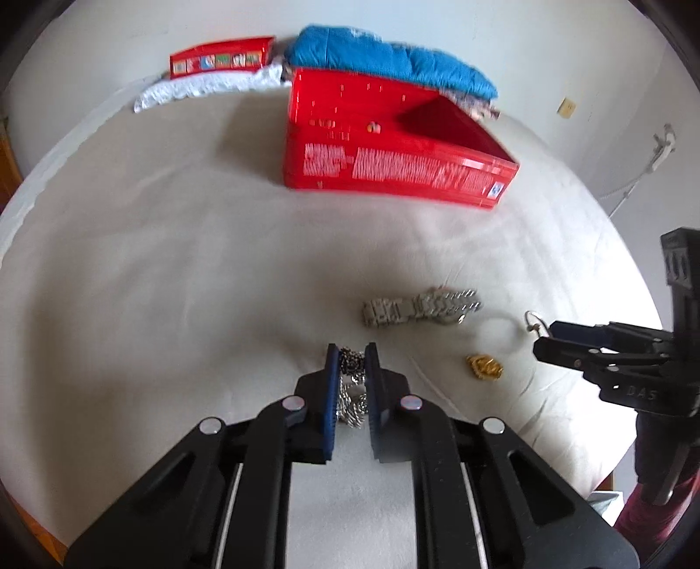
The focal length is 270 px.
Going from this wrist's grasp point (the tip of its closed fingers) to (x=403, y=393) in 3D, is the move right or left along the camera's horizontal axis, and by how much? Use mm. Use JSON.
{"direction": "right", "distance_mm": 17}

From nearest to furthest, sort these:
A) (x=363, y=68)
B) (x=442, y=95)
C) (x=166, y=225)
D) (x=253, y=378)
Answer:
(x=253, y=378) < (x=166, y=225) < (x=442, y=95) < (x=363, y=68)

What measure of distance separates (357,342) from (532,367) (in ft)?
0.496

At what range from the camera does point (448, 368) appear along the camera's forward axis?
0.168 metres

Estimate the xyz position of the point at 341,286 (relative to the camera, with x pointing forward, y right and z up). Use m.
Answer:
(0.187, -0.007, 0.001)

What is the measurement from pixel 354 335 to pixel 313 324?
2.7 centimetres

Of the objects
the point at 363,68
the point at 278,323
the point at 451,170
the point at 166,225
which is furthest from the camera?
the point at 363,68

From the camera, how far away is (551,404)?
16.5 centimetres

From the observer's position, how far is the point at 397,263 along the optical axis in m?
0.207

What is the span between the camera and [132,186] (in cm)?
20.2

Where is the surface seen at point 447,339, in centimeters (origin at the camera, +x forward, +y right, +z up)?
(18.0, 6.8, -3.7)

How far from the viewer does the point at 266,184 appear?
22.9 centimetres

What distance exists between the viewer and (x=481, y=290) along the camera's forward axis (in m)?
0.211

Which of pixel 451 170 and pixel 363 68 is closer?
pixel 451 170

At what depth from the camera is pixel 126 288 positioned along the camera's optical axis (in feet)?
0.488

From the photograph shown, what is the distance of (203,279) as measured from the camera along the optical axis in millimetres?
167

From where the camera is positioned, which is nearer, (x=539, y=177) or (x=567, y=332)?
(x=567, y=332)

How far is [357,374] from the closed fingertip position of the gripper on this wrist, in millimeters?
9

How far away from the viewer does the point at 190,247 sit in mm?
179

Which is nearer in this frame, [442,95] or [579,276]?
[579,276]

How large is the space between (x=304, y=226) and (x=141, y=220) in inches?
6.08

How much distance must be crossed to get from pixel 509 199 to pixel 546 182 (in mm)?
222

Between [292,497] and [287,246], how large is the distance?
16.9 centimetres

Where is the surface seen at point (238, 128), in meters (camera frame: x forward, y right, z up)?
(0.282, -0.147, 0.206)

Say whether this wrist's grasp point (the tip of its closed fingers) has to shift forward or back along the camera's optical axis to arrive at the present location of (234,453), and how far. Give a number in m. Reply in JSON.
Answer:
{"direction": "back", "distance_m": 0.071}

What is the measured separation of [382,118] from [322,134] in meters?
0.245

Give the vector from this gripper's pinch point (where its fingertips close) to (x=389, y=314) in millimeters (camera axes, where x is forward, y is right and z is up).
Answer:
(47, 26, 17)
